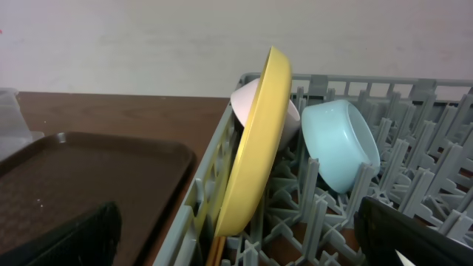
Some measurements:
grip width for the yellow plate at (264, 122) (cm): 2.4
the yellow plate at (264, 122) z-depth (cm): 16.3
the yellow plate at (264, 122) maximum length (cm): 14.6
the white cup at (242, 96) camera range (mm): 346
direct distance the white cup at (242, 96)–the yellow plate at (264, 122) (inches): 7.5
